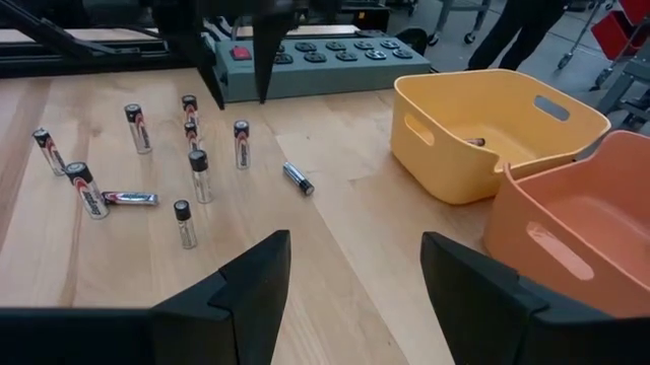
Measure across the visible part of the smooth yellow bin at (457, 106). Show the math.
Real size ≈ 21.7 cm
Opposite edges: (391, 143), (609, 126)
Size in the image = √((609 − 391)² + (143 − 126)²) = 219 px
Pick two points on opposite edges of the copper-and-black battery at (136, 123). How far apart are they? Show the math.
Real size ≈ 5.1 cm
Opposite edges: (131, 103), (145, 153)
Size in the image = √((145 − 131)² + (153 − 103)²) = 52 px
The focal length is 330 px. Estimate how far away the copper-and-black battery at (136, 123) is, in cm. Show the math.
Distance from the camera = focal length × real size / size in the image = 330 × 5.1 / 52 = 32.4 cm
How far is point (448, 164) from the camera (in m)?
0.291
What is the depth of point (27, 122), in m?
0.344
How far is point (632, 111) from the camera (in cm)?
239.1
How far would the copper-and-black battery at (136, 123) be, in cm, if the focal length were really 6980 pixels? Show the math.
Distance from the camera = focal length × real size / size in the image = 6980 × 5.1 / 52 = 684.6 cm
